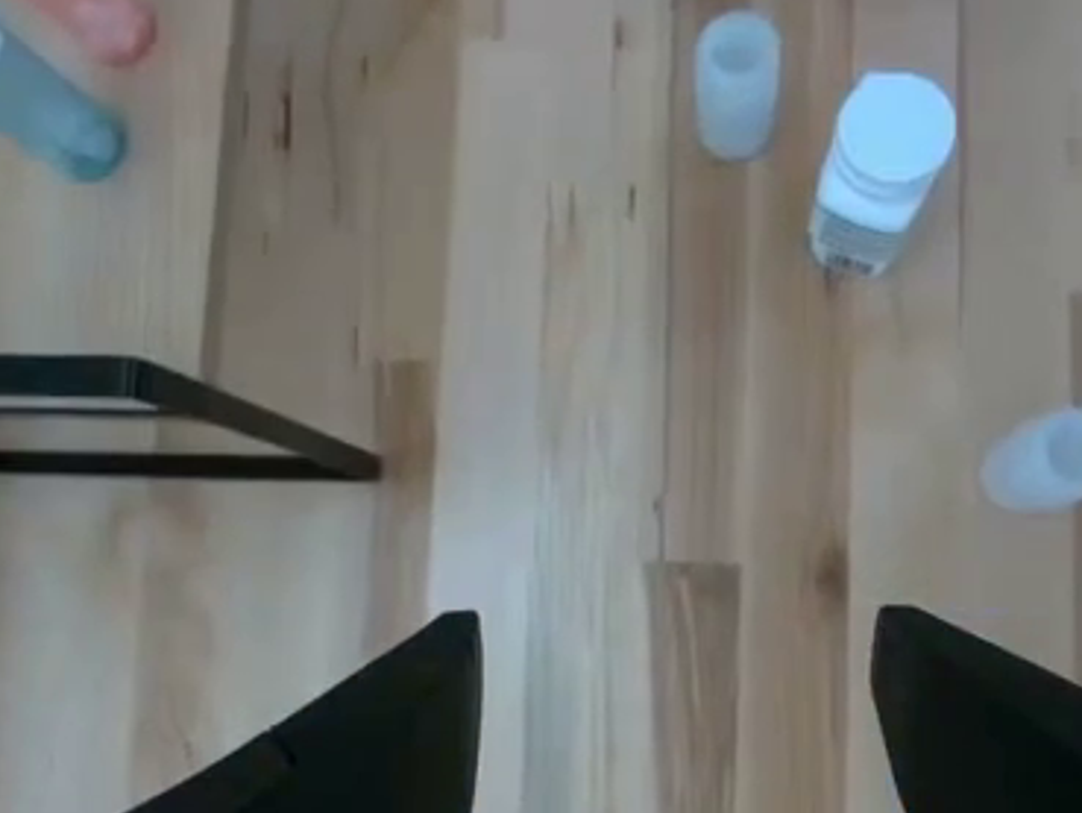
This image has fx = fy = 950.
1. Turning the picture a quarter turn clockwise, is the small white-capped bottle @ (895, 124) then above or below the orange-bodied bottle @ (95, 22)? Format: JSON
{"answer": "below"}
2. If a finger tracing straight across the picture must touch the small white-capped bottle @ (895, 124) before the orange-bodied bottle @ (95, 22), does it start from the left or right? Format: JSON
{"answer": "right"}
